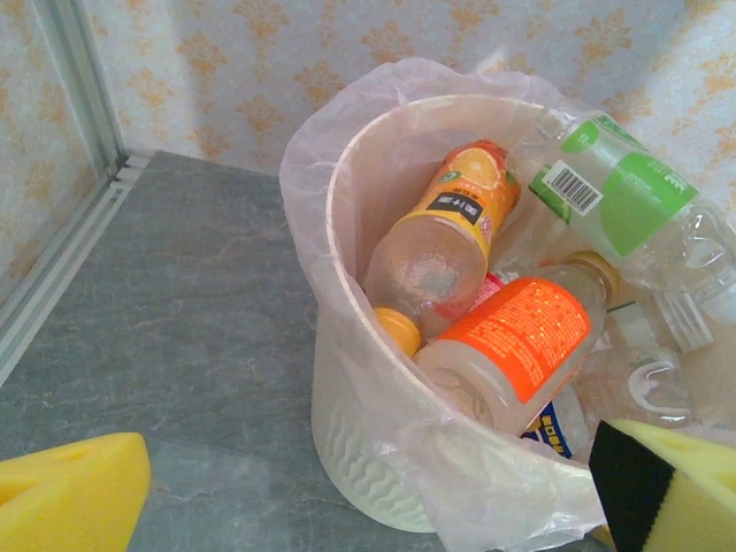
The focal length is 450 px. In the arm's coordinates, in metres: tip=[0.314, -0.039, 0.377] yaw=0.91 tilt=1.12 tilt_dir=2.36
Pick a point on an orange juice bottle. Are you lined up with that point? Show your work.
Orange juice bottle: at (426, 275)
Spot straight below the gripper: below the picture
Offset right in the picture ≈ 0.053 m
Offset up in the picture ≈ 0.124 m
Picture right, in the arm's axes = (cos(yaw), sin(yaw)) = (cos(0.91), sin(0.91)) = (0.614, 0.790)
Picture up, in the arm's axes = (-sin(yaw), cos(yaw)) = (-0.790, 0.614)
Move = offset right * picture right + offset up * picture up = 0.053 * (0.614, 0.790) + 0.124 * (-0.790, 0.614) = (-0.065, 0.118) m
New position = tip + move = (0.314, -0.039) + (-0.065, 0.118) = (0.249, 0.079) m
Distance to move = sqrt((-0.065)^2 + 0.118^2) = 0.135 m
Lined up (within 0.02 m)? 0.135 >= 0.02, so no
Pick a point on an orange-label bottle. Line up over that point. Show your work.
Orange-label bottle: at (472, 192)
Spot straight below the gripper: below the picture
Offset right in the picture ≈ 0.085 m
Offset up in the picture ≈ 0.185 m
Picture right, in the arm's axes = (cos(yaw), sin(yaw)) = (cos(0.91), sin(0.91)) = (0.614, 0.790)
Picture up, in the arm's axes = (-sin(yaw), cos(yaw)) = (-0.790, 0.614)
Move = offset right * picture right + offset up * picture up = 0.085 * (0.614, 0.790) + 0.185 * (-0.790, 0.614) = (-0.094, 0.181) m
New position = tip + move = (0.314, -0.039) + (-0.094, 0.181) = (0.220, 0.142) m
Distance to move = sqrt((-0.094)^2 + 0.181^2) = 0.204 m
Lined up already (within 0.02 m)? 0.204 >= 0.02, so no
